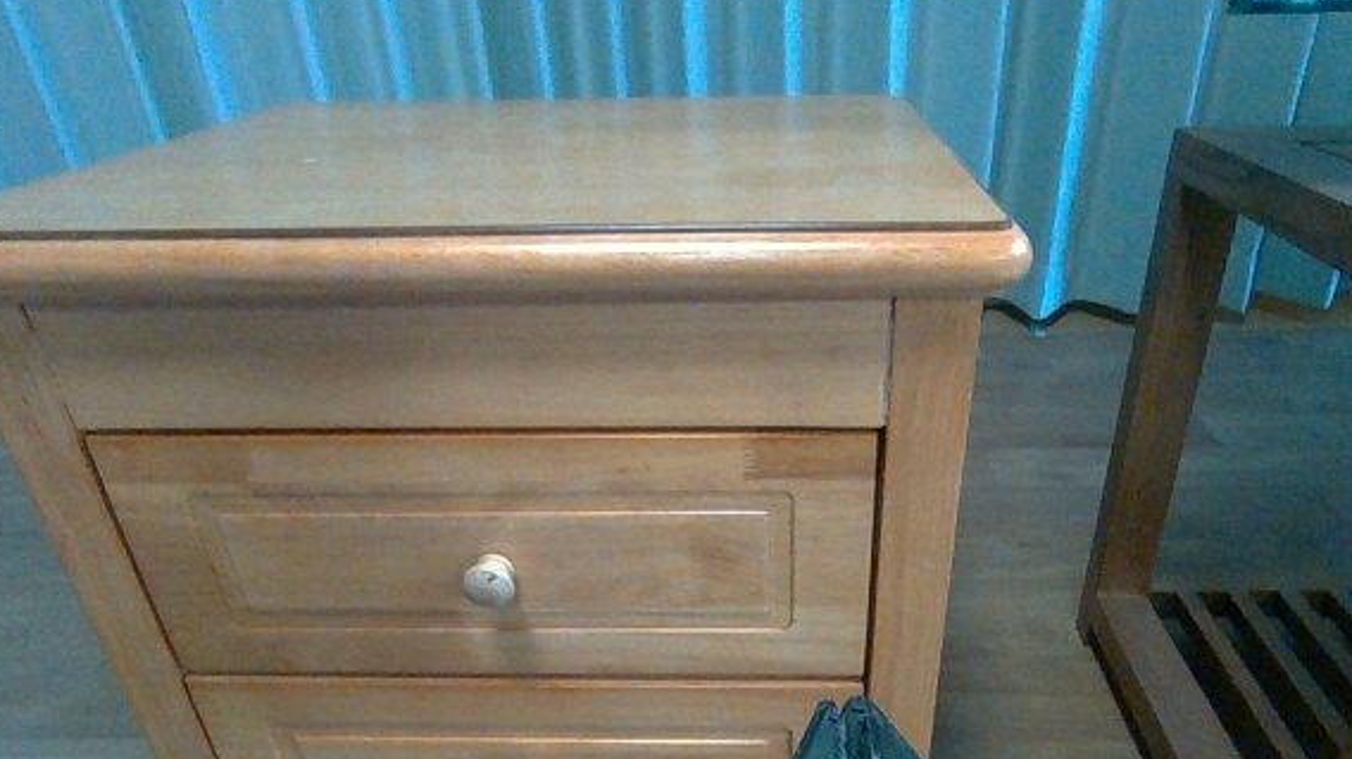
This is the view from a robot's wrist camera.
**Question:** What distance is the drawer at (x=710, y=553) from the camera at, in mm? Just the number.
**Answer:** 460

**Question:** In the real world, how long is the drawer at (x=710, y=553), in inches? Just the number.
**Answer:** 14.4

